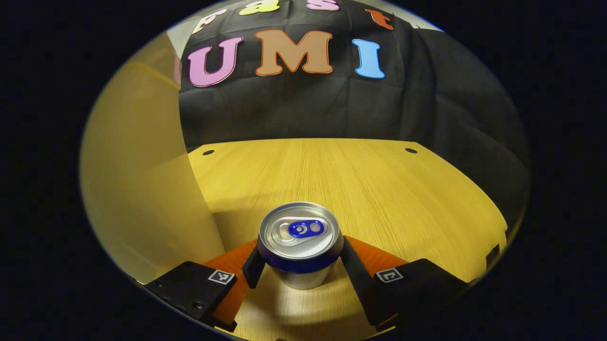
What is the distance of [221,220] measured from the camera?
0.704 feet

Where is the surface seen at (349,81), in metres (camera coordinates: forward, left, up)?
(0.517, -0.197, 0.448)

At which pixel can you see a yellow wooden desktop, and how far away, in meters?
(379, 180), 0.321 meters

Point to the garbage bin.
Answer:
(142, 189)

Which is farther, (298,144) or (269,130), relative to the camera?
(269,130)

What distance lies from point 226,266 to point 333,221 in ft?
0.292

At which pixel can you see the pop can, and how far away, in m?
[300,244], 0.091 m

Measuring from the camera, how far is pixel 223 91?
1.640 feet

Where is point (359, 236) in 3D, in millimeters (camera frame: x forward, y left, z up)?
(189, -80, -105)

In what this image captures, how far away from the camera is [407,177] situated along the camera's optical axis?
0.333 m

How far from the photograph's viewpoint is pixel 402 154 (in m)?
0.471

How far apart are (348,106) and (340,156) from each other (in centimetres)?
32.6

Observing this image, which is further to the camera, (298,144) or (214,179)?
(298,144)

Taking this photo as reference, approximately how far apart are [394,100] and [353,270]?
2.452 feet

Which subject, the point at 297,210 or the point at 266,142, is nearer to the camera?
the point at 297,210

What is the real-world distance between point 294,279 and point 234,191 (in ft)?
0.814

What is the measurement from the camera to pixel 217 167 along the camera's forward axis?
1.280 ft

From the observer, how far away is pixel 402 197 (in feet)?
0.855

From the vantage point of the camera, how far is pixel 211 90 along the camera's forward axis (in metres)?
0.484

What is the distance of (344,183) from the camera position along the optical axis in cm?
31.7
